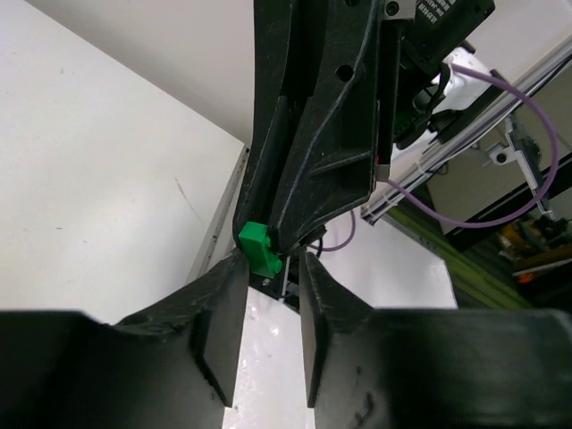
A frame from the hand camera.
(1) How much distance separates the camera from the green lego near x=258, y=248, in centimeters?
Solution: 12.8
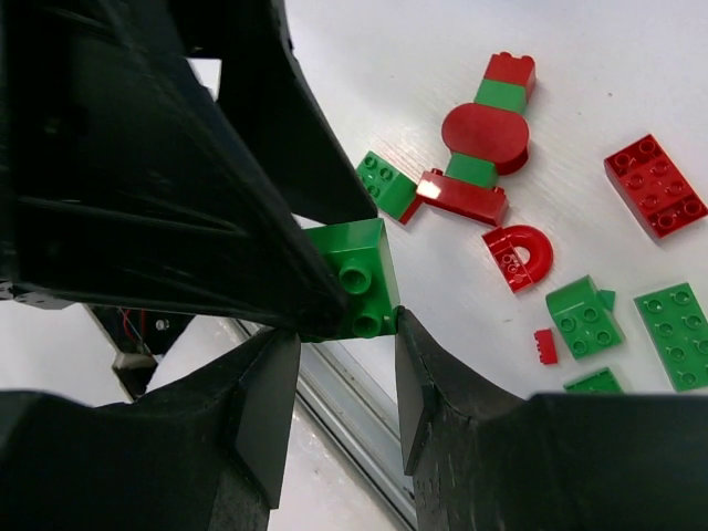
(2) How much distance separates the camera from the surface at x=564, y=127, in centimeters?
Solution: 31.9
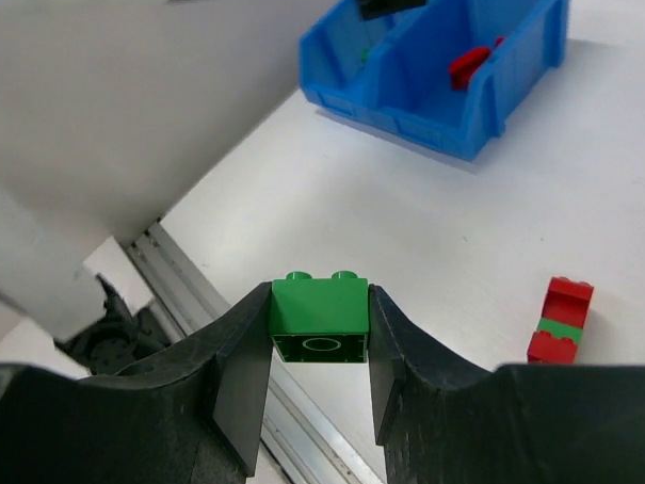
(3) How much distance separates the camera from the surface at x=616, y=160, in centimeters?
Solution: 43.3
